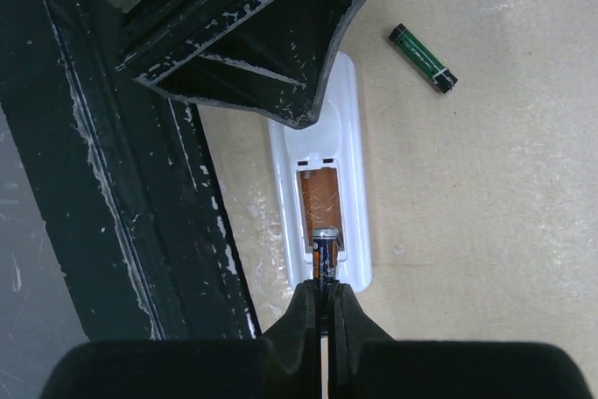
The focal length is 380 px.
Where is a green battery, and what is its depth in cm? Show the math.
Pixel: (403, 39)
Edges: (393, 29), (452, 88)
Size in pixels = sqrt((452 - 393)**2 + (88 - 29)**2) = 83 px
True size ~ 4.2 cm
Distance = focal length * true size / size in pixels = 380 * 4.2 / 83 = 19.2 cm
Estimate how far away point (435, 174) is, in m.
0.216
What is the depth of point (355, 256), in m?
0.209
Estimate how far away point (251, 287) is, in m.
0.239
